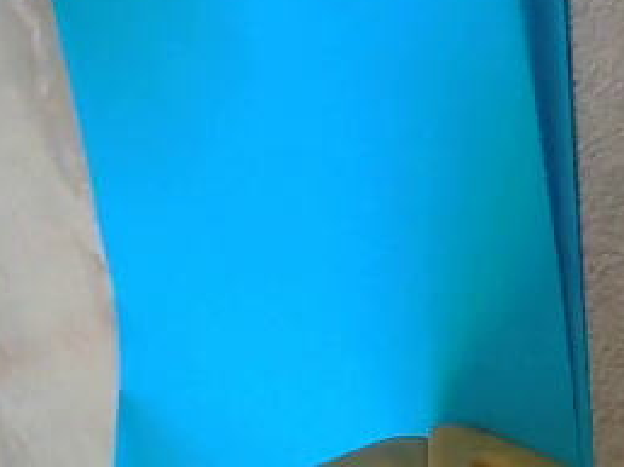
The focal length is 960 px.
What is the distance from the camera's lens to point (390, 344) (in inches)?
3.72

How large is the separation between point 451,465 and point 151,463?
9.9 cm

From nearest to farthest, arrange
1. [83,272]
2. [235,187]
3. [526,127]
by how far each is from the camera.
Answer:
[526,127]
[235,187]
[83,272]

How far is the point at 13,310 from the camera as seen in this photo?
0.237 meters

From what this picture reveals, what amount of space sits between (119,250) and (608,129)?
10.2 cm

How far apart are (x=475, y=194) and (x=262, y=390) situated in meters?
0.057

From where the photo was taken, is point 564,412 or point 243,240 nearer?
point 564,412

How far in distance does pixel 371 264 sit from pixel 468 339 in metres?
0.013

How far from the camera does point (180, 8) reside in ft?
0.350

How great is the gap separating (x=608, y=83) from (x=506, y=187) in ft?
0.044

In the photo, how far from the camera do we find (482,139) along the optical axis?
7.2cm

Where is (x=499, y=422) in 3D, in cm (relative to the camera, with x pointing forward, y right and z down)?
(8.4, 1.7, 1.6)

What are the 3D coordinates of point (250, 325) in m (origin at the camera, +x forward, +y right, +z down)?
(0.121, -0.007, 0.011)

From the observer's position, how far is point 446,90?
7.4 centimetres

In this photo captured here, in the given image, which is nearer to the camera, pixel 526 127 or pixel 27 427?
pixel 526 127

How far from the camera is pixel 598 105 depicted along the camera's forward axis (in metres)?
0.063

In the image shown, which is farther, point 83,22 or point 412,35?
point 83,22

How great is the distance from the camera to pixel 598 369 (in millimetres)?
73

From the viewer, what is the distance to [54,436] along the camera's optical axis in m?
0.248

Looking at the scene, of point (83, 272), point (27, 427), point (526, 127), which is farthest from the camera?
point (27, 427)

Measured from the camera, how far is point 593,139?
64 mm

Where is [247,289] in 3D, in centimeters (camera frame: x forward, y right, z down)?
(11.8, -0.7, 0.6)

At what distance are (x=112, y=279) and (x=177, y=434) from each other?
2.7 cm
